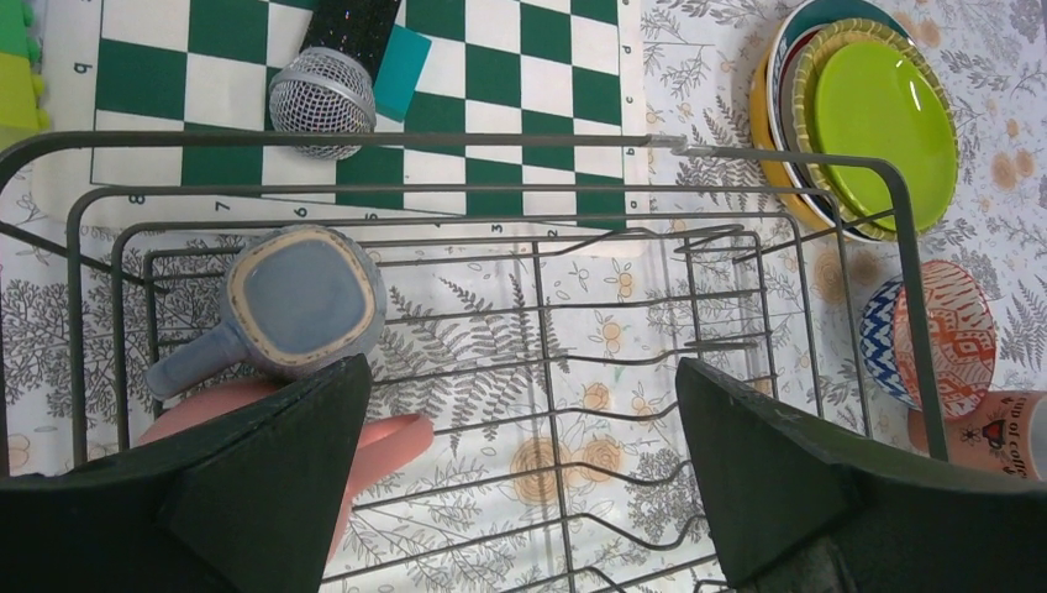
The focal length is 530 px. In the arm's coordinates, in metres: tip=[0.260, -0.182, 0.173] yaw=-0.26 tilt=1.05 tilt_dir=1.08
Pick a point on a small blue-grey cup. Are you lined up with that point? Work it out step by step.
Small blue-grey cup: pixel (303, 289)
Going straight down, the gripper lands at: (412, 370)
Gap right in the picture: about -0.058 m
Gap up in the picture: about 0.026 m
Picture right, in the arm's axes = (cos(yaw), sin(yaw)) = (cos(-0.26), sin(-0.26)) = (0.966, -0.257)
Picture up, in the arm's axes = (-sin(yaw), cos(yaw)) = (0.257, 0.966)
Move = gap right * picture right + gap up * picture up = -0.058 * (0.966, -0.257) + 0.026 * (0.257, 0.966) = (-0.049, 0.040) m
Goal = tip + move = (0.260, -0.182) + (-0.049, 0.040) = (0.211, -0.142) m
Length of the move = sqrt((-0.049)^2 + 0.040^2) = 0.063 m
Lined up (within 0.02 m)? 0.063 >= 0.02, so no
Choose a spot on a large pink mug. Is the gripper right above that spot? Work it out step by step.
Large pink mug: pixel (394, 437)
Going straight down, the gripper lands at: (412, 370)
Gap right in the picture: about -0.023 m
Gap up in the picture: about -0.026 m
Picture right, in the arm's axes = (cos(yaw), sin(yaw)) = (cos(-0.26), sin(-0.26)) = (0.966, -0.257)
Picture up, in the arm's axes = (-sin(yaw), cos(yaw)) = (0.257, 0.966)
Move = gap right * picture right + gap up * picture up = -0.023 * (0.966, -0.257) + (-0.026) * (0.257, 0.966) = (-0.029, -0.019) m
Goal = tip + move = (0.260, -0.182) + (-0.029, -0.019) = (0.231, -0.201) m
Length of the move = sqrt((-0.029)^2 + (-0.019)^2) = 0.035 m
Lined up (within 0.02 m)? 0.035 >= 0.02, so no
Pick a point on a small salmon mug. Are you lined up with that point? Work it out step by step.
Small salmon mug: pixel (998, 437)
Going straight down, the gripper lands at: (412, 370)
Gap right in the picture: about 0.403 m
Gap up in the picture: about -0.046 m
Picture right, in the arm's axes = (cos(yaw), sin(yaw)) = (cos(-0.26), sin(-0.26)) = (0.966, -0.257)
Picture up, in the arm's axes = (-sin(yaw), cos(yaw)) = (0.257, 0.966)
Move = gap right * picture right + gap up * picture up = 0.403 * (0.966, -0.257) + (-0.046) * (0.257, 0.966) = (0.377, -0.148) m
Goal = tip + move = (0.260, -0.182) + (0.377, -0.148) = (0.637, -0.330) m
Length of the move = sqrt(0.377^2 + (-0.148)^2) = 0.405 m
Lined up (within 0.02 m)? 0.405 >= 0.02, so no
